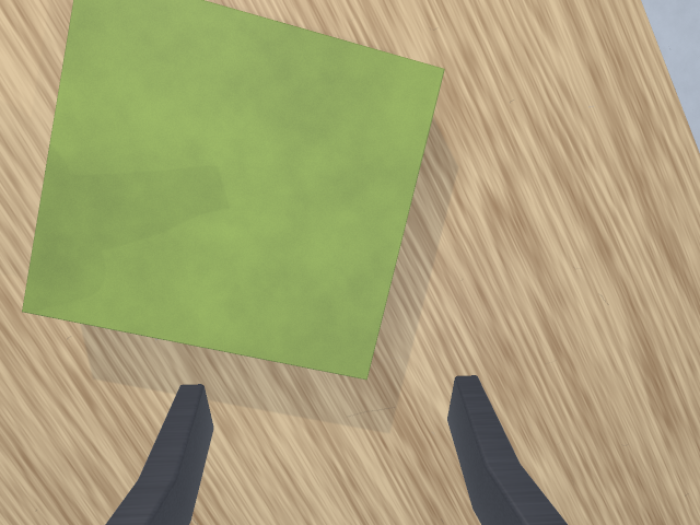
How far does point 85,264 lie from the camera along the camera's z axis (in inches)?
11.13

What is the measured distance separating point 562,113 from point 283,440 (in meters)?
0.351

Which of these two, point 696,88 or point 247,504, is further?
point 696,88

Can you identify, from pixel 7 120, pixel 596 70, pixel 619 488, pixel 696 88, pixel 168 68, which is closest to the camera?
pixel 168 68

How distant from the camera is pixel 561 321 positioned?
1.260 feet

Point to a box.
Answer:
(228, 182)

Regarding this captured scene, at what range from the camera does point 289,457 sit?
0.377 meters

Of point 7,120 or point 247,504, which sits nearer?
point 7,120

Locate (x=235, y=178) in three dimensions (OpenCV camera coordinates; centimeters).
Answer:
(-7.2, -5.3, 28.5)

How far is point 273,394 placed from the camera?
0.369 m

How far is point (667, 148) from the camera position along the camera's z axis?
14.70 inches

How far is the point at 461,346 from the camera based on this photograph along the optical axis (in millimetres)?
379

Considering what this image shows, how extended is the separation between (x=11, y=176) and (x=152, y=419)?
213mm

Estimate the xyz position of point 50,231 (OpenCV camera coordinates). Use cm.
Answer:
(-18.5, -1.9, 27.9)

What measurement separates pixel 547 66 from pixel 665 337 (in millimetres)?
255

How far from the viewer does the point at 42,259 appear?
11.03 inches

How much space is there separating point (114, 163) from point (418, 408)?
0.966 feet

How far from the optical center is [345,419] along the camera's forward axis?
37.8 cm
